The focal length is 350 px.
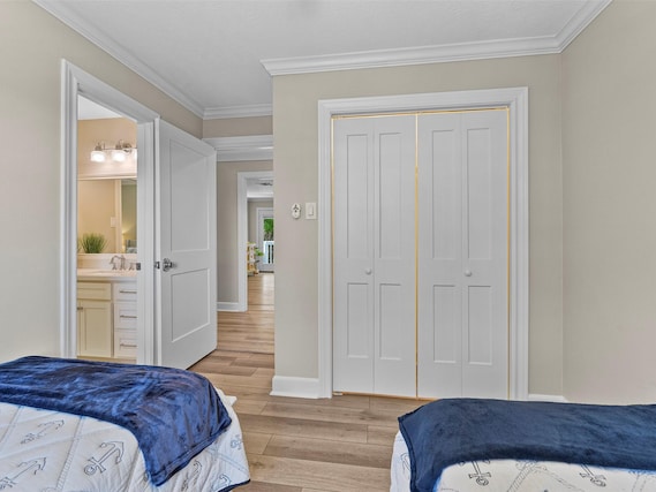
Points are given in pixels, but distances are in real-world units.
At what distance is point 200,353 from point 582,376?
3.00 metres

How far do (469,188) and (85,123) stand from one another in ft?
12.9

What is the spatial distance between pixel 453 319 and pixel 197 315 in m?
2.26

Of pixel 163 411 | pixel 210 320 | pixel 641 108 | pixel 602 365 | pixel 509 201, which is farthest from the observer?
pixel 210 320

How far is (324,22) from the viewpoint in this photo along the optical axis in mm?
2063

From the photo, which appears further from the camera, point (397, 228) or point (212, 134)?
point (212, 134)

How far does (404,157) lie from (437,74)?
0.60 metres

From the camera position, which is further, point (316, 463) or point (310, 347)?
point (310, 347)

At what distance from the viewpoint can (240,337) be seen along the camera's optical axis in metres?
4.11

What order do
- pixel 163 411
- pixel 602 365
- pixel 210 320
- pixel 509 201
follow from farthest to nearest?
pixel 210 320 → pixel 509 201 → pixel 602 365 → pixel 163 411

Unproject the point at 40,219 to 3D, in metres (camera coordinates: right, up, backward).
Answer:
(-1.51, 0.14, -1.80)

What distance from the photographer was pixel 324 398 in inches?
99.7

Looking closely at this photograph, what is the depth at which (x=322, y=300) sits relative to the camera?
2523 mm

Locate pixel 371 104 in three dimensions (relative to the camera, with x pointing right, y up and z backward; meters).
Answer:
(0.31, 1.00, -2.46)

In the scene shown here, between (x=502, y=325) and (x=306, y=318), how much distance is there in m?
1.37

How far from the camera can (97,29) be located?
209 centimetres

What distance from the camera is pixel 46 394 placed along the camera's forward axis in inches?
46.5

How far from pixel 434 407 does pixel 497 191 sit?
1.70 metres

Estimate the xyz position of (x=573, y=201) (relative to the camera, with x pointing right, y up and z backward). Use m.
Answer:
(1.51, 0.28, -2.15)

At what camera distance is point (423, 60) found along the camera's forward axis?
239cm

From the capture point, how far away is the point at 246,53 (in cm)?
241

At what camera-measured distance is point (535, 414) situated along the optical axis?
1.06m

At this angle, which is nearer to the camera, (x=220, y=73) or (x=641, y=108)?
(x=641, y=108)
